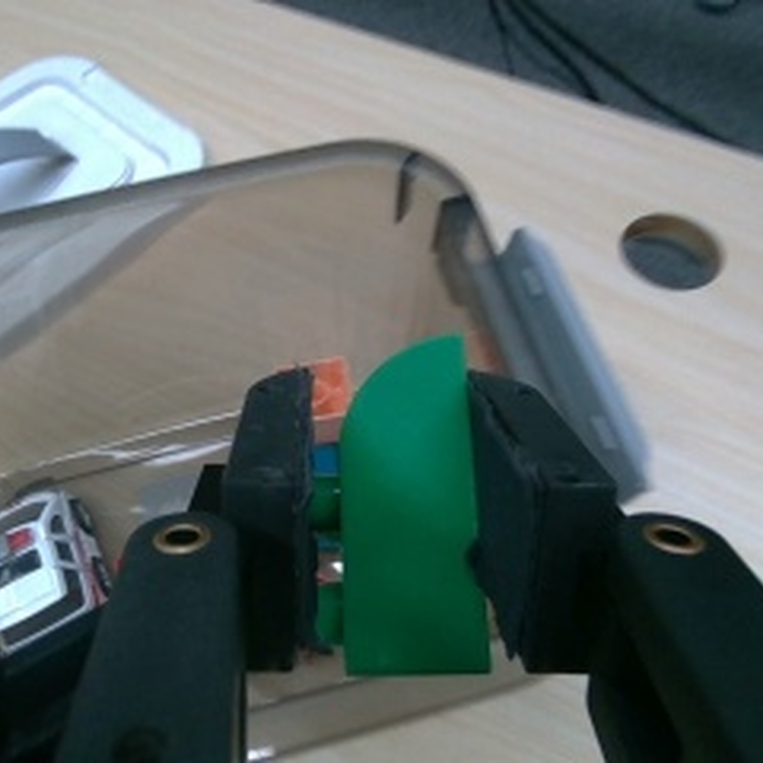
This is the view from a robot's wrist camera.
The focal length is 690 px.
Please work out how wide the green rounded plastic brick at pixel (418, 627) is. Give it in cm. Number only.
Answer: 1.7
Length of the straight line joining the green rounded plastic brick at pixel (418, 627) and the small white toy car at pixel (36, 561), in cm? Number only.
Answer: 20.4
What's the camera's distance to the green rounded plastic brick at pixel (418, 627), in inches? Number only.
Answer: 3.3
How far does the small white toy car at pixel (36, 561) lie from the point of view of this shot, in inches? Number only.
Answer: 9.8
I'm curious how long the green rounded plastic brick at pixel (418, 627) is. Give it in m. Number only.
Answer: 0.042
